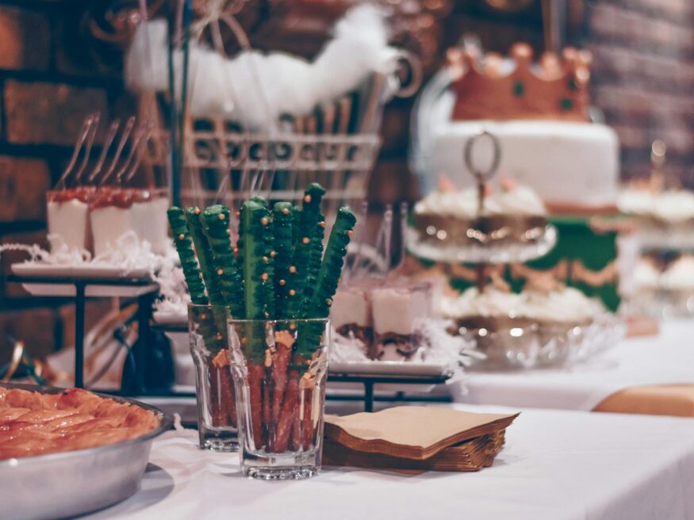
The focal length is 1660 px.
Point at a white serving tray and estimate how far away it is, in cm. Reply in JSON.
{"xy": [81, 274], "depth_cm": 158.7}
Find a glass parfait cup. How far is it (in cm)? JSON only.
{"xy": [280, 395], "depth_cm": 135.7}
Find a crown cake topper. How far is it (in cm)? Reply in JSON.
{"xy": [519, 85], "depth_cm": 229.2}
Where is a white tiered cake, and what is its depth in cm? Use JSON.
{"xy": [542, 157], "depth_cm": 224.5}
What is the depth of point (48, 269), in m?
1.593
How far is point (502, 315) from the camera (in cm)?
187.2
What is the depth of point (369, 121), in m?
2.095
